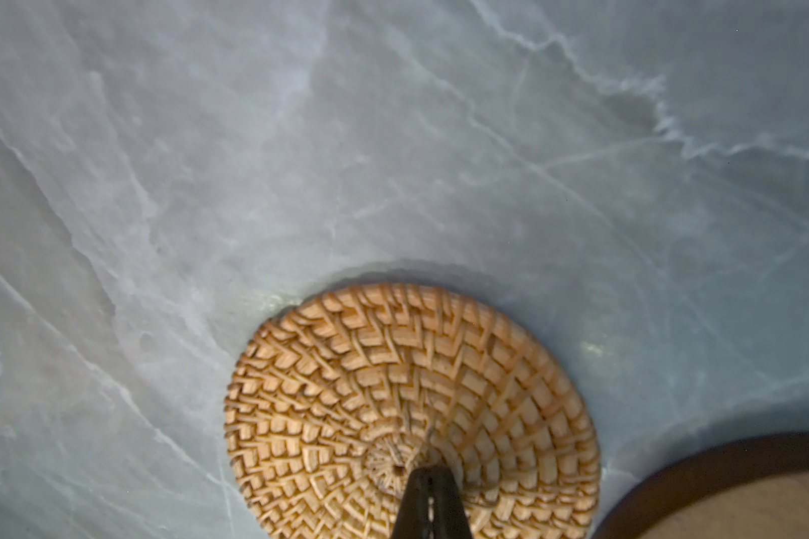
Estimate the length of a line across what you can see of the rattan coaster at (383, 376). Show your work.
Real span ≈ 10.5 cm
Opposite edges: (225, 437), (597, 444)
Span in the image = √((597 - 225)² + (444 - 437)²) = 372 px
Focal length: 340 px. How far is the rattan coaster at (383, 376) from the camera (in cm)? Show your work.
Depth = focal length × real span / span in the image = 340 × 10.5 / 372 = 9.6 cm
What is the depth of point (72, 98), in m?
0.083
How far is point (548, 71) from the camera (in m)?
0.068
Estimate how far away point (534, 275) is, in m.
0.080
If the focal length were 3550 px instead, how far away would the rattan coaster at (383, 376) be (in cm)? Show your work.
Depth = focal length × real span / span in the image = 3550 × 10.5 / 372 = 100.2 cm
